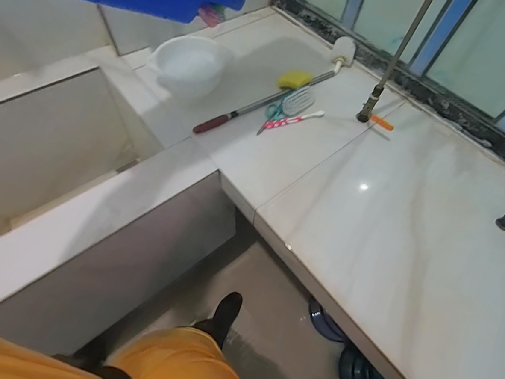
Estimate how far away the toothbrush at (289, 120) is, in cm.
74.6
